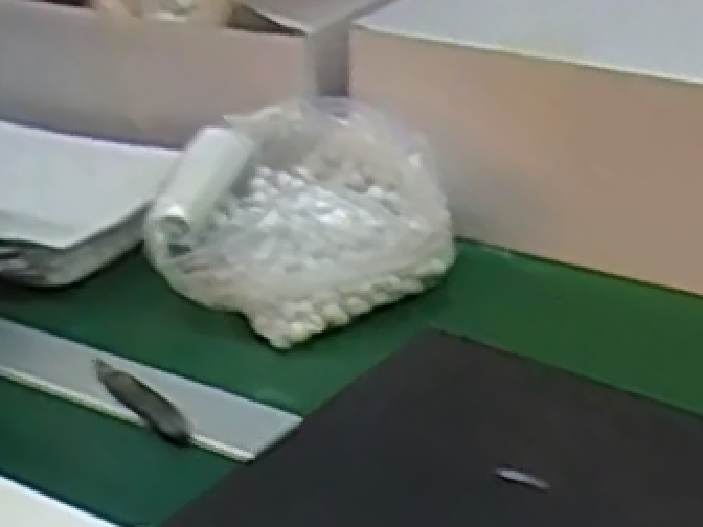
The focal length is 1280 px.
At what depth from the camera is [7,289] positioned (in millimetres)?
666

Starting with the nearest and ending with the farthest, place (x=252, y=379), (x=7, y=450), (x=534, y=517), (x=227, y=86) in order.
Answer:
(x=534, y=517)
(x=7, y=450)
(x=252, y=379)
(x=227, y=86)

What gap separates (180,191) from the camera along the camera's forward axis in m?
0.680

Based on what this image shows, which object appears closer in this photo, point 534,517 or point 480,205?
point 534,517

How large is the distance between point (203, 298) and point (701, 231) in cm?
25.8

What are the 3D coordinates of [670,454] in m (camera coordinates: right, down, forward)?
(0.130, 0.078, 0.529)

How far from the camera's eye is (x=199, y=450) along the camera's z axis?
562mm

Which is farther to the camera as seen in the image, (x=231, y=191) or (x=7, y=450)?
(x=231, y=191)

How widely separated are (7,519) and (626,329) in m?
0.384

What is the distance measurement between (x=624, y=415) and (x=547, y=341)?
0.619ft

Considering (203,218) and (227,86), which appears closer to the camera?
(203,218)

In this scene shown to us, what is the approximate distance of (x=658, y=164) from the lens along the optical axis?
66.7 centimetres

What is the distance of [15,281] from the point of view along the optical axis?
667mm

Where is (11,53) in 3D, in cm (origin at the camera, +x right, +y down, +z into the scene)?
(-23.2, -14.4, 87.1)

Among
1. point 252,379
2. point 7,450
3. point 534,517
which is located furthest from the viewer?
point 252,379

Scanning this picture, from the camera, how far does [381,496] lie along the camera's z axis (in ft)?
1.669

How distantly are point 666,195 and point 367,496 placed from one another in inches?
10.17

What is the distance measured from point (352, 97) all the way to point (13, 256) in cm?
21.3

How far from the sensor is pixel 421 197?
0.684 meters

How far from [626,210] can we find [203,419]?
25.1cm

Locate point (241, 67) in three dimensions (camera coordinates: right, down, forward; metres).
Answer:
(-0.083, -0.148, 0.970)

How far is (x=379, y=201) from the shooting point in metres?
0.696

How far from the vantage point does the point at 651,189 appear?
2.204 ft
